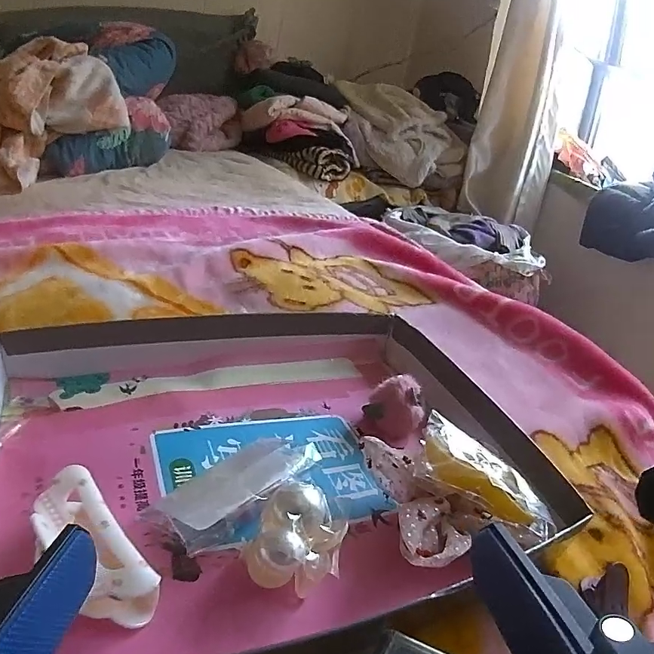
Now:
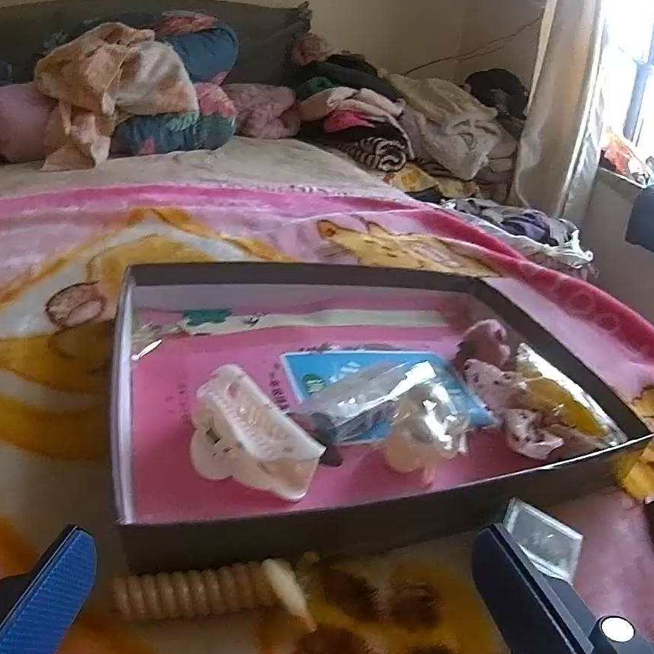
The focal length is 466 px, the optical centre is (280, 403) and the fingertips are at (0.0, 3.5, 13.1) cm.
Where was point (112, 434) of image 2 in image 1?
out of view
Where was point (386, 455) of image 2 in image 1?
[248, 570]
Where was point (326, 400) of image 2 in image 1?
[181, 505]
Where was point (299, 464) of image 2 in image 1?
[129, 598]
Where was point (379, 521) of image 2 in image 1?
out of view
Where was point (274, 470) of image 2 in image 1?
[110, 599]
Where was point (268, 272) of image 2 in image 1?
[149, 330]
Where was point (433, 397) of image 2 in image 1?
[301, 505]
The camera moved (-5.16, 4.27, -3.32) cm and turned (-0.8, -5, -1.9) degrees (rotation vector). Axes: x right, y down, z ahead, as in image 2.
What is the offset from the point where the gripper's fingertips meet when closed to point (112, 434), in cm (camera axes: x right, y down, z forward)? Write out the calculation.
Match in image 1: out of view, so can't triangulate
Depth ≈ 17.3 cm
Right of the camera ≈ -6.6 cm
Down from the camera ≈ 1.2 cm
Offset = (right, down, depth) − fingertips = (-6.6, 1.2, 17.3) − (0.0, 3.5, 13.1) = (-6.6, -2.3, 4.2) cm
Between the fingers? no
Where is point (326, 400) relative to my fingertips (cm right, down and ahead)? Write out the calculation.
Match in image 1: (181, 505)
Lens distortion: small
With the camera's turn undone = (181, 505) rotated by (0.8, 5, 1.9) degrees = (220, 494)
Parallax in x = 220 − 326 = -106 px
Pixels from centre = 220 − 280 = -60 px
Depth = (focal length × move right − pixels from centre × move ahead) / parallax = (466 × (-5.16) − (-60) × (-3.32)) / (-106) = (-2404.56 − 199.2) / (-106) = -2603.76 / (-106) = 24.6 cm
Right of the camera = (x − centre x) × depth / focal length = (326 − 280) × 24.6 / 466 = 2.4 cm
Down from the camera = (y − centre y) × depth / focal length = (400 − 403) × 24.6 / 466 = -0.2 cm
Offset = (right, down, depth) − fingertips = (2.4, -0.2, 24.6) − (0.0, 3.5, 13.1) = (2.4, -3.7, 11.5) cm
Between the fingers? no
